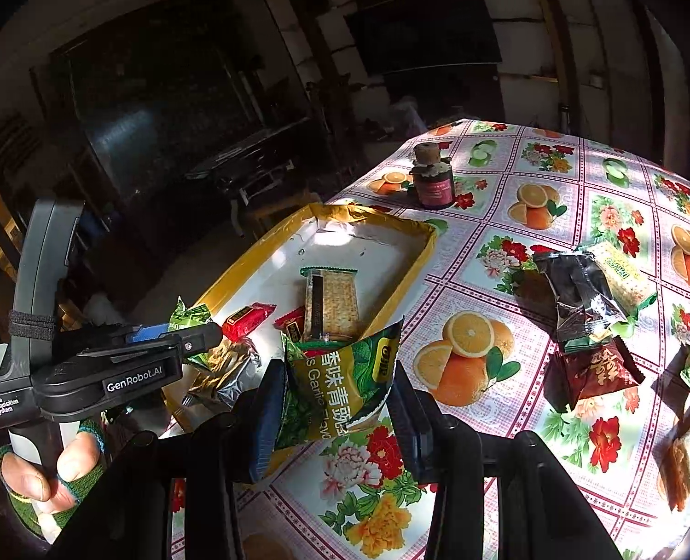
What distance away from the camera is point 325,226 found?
391mm

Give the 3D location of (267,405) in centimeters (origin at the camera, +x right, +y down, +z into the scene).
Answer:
(-2.6, 4.2, 8.5)

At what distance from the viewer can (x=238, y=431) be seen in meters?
0.072

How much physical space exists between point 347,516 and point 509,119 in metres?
2.591

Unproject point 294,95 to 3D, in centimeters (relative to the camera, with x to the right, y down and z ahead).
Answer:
(-55.6, -215.8, 275.4)

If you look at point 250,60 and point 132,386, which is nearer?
point 132,386

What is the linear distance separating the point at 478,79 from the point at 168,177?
304.3 centimetres

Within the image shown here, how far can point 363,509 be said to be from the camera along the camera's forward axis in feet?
0.465

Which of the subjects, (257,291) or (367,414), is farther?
(257,291)

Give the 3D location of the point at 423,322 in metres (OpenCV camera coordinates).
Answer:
(0.072, 0.038, 0.249)

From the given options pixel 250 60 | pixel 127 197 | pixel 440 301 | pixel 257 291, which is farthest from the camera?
pixel 250 60

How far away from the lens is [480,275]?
0.882ft

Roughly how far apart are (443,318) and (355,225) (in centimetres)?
17.6

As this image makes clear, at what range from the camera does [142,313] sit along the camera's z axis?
201.8 centimetres

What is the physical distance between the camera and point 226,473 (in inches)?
2.18

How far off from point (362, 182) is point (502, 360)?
1.319 feet

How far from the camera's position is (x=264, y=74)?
268.1 cm

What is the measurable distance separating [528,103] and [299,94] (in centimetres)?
238.8

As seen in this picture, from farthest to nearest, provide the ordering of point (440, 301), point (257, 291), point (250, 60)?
point (250, 60), point (257, 291), point (440, 301)

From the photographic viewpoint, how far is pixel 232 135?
9.202ft

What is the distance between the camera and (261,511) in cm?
15.2

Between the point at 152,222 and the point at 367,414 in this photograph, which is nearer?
the point at 367,414

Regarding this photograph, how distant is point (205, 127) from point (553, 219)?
3.320 meters
